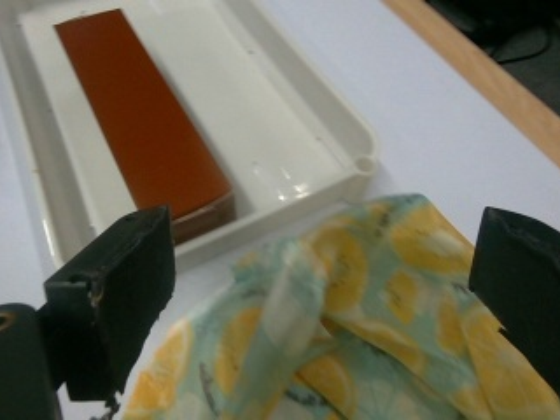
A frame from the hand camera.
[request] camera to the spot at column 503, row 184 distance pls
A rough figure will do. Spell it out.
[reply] Two hundred ninety-six millimetres.
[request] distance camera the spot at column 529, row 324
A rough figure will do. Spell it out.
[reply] Seventy-five millimetres.
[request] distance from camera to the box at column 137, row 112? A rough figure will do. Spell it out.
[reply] Two hundred twenty-five millimetres.
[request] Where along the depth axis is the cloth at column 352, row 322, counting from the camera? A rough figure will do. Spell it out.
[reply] One hundred ninety-seven millimetres.
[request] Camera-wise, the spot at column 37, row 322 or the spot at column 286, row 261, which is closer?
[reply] The spot at column 37, row 322.
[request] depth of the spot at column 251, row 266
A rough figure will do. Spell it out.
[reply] One hundred eighty-four millimetres.
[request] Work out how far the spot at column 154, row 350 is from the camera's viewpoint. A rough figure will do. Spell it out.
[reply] Two hundred twelve millimetres.
